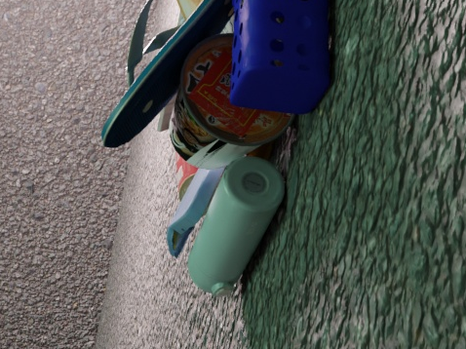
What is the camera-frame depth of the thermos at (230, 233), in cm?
96.5
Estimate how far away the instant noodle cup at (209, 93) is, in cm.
93.9
